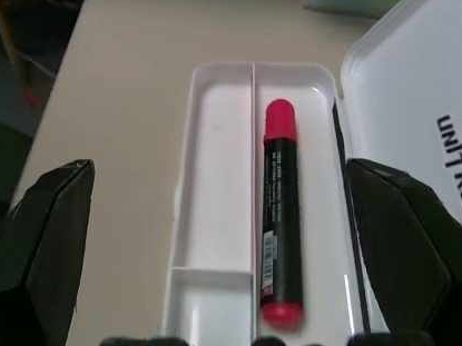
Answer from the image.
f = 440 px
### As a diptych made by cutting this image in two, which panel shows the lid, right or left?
right

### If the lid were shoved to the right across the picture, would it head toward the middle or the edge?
the edge

